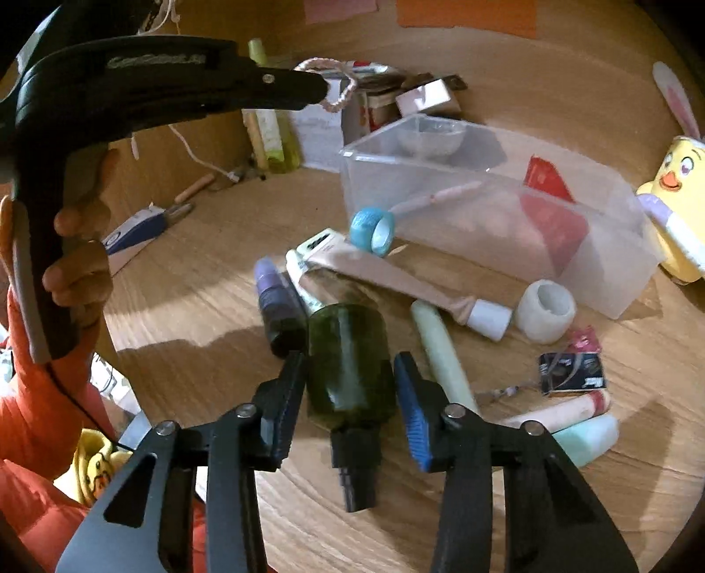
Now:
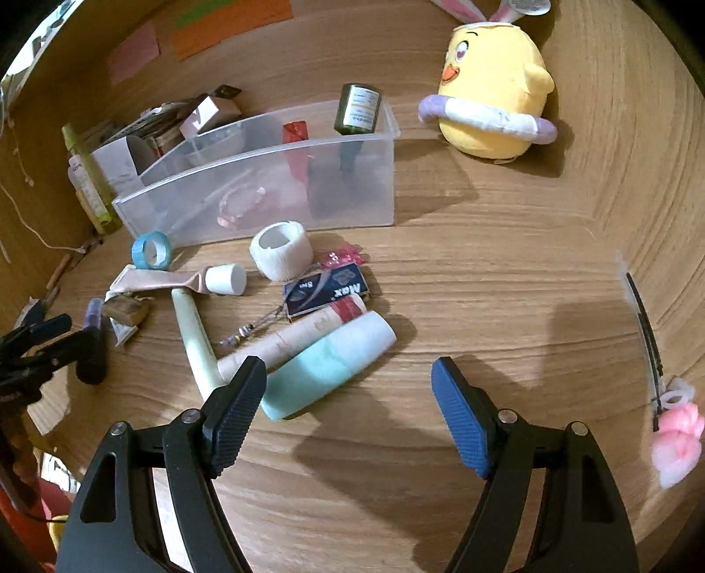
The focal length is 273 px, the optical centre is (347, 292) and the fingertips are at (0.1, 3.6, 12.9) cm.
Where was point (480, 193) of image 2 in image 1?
[663, 312]
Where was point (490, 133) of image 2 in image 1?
[687, 261]
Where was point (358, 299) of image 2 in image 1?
[605, 396]
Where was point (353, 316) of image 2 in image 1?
[600, 412]
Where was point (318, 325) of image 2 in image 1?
[582, 413]
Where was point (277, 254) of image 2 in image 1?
[557, 322]
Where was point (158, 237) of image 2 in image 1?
[389, 221]
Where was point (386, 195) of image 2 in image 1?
[628, 296]
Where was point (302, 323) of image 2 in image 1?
[572, 406]
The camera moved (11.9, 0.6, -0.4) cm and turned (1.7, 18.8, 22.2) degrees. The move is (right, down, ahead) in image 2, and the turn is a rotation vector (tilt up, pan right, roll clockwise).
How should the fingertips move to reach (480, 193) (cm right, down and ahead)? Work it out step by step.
Match in image 1: (663, 312)
Lens distortion: too large to triangulate
Estimated depth: about 22.0 cm
Right of the camera: about 12.3 cm
Down from the camera: about -9.2 cm
From the fingertips = (right, down, depth) - fingertips = (12.3, -9.2, 22.0) - (0.1, 3.6, 12.9) = (12.2, -12.8, 9.1) cm
Between the fingers? no
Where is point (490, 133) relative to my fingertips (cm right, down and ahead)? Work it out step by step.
Match in image 1: (687, 261)
Lens distortion: too large to triangulate
Estimated depth: about 20.1 cm
Right of the camera: about 13.6 cm
Down from the camera: about -15.1 cm
From the fingertips = (right, down, depth) - fingertips = (13.6, -15.1, 20.1) - (0.1, 3.6, 12.9) = (13.5, -18.7, 7.2) cm
Between the fingers? no
